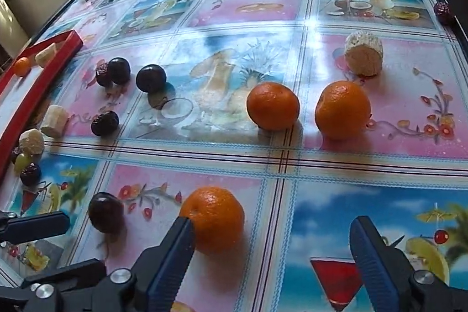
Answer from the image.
**Quick check: width of the orange at [344, 105]? Roughly is fine. Answer in a sentence.**
The width across the orange at [344, 105] works out to 0.03m.

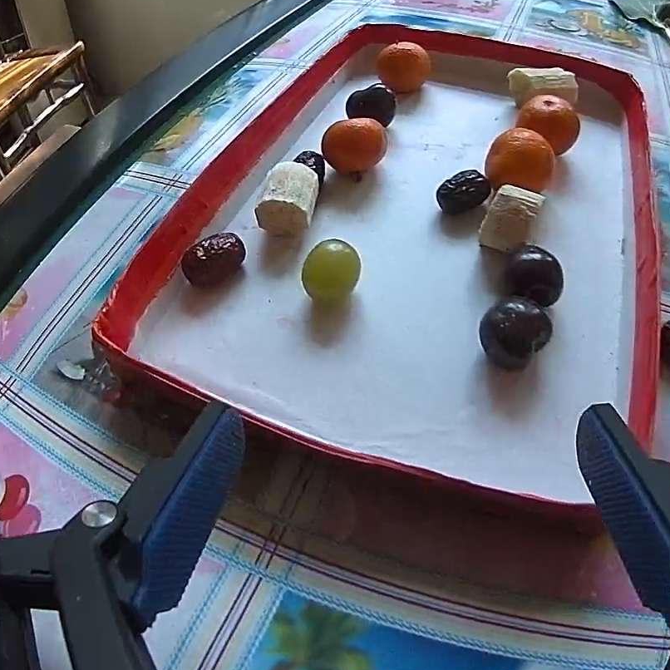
**Quick check: width of the green grape? Roughly is fine. Answer in a sentence.**
The width across the green grape works out to 0.02m.

